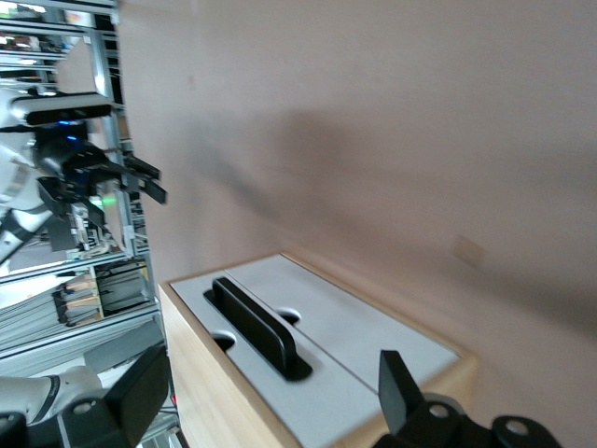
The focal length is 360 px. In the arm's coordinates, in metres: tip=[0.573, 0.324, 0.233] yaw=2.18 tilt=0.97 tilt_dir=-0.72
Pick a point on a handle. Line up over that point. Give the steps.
Handle: at (268, 336)
Going straight down, the gripper lands at: (516, 245)
Gap right in the image: about -0.139 m
Gap up in the image: about -0.097 m
Image right, in the arm's axes = (cos(yaw), sin(yaw)) = (cos(2.18), sin(2.18)) = (-0.572, 0.820)
Image up, in the arm's axes = (-sin(yaw), cos(yaw)) = (-0.820, -0.572)
Move = gap right * image right + gap up * image up = -0.139 * (-0.572, 0.820) + (-0.097) * (-0.820, -0.572) = (0.159, -0.058) m
New position = tip + move = (0.573, 0.324) + (0.159, -0.058) = (0.732, 0.266) m
Distance to move = sqrt(0.159^2 + (-0.058)^2) = 0.169 m
Lined up to begin with (within 0.02 m)? 0.169 >= 0.02, so no
